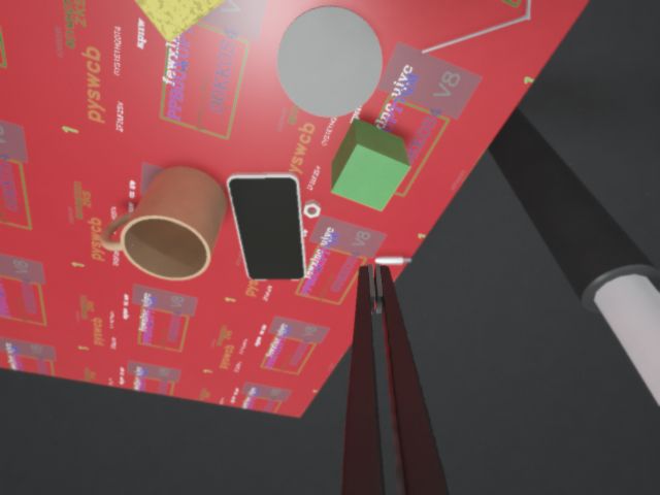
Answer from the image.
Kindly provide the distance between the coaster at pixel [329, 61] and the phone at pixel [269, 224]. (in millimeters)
179
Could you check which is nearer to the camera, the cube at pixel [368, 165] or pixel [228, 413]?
cube at pixel [368, 165]
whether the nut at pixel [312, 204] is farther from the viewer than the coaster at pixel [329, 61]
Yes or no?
Yes
